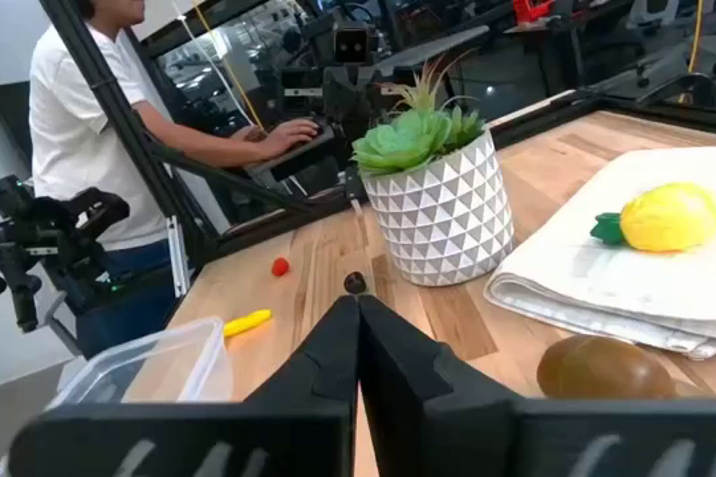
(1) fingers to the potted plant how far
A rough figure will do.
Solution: Something like 30 centimeters.
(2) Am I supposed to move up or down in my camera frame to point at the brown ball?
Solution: It has to go down to point at the brown ball.
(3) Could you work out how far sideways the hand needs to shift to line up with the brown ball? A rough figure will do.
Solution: Probably 13 centimeters to the right.
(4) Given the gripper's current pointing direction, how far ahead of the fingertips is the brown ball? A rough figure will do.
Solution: Around 9 centimeters to go.
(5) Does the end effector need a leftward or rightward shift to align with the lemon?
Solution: Confirmed: right.
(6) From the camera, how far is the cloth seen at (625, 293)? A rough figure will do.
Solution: About 30 centimeters from the camera.
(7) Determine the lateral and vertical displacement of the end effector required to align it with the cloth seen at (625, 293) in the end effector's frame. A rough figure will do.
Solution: To line the gripper up with the cloth seen at (625, 293) in its own frame, it should move 20 centimeters to the right and 8 centimeters down.
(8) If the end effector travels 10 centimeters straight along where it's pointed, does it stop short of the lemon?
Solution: Yes
